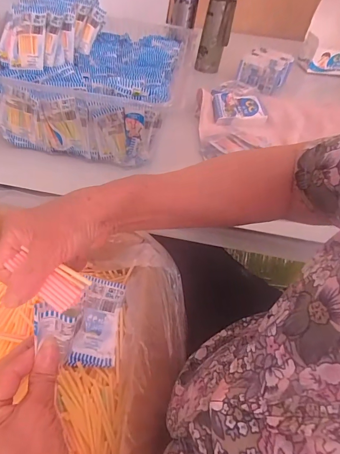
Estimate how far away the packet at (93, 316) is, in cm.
38.2
